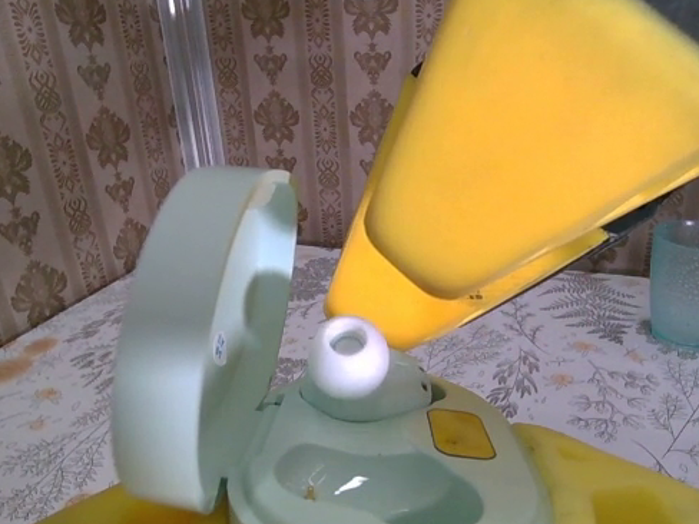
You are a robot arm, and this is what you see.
Compare the depth of the spot at pixel (x=244, y=159) and the spot at pixel (x=625, y=501); which is closer to the camera? -> spot at pixel (x=625, y=501)
Out of the spot at pixel (x=40, y=15) and the mint case at (x=390, y=503), which one is the farther away? -> spot at pixel (x=40, y=15)
Is the spot at pixel (x=695, y=69) farther from the camera than the spot at pixel (x=689, y=361)? -> No.
